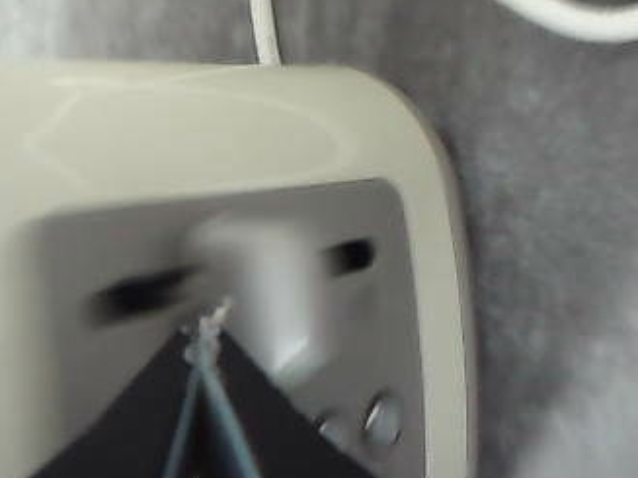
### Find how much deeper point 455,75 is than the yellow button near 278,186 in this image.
I'd need a view that shows the yellow button, and this one doesn't.

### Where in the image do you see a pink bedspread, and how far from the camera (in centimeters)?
I can't find the pink bedspread in this picture.

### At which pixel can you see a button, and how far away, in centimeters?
260,285, 19.1 cm

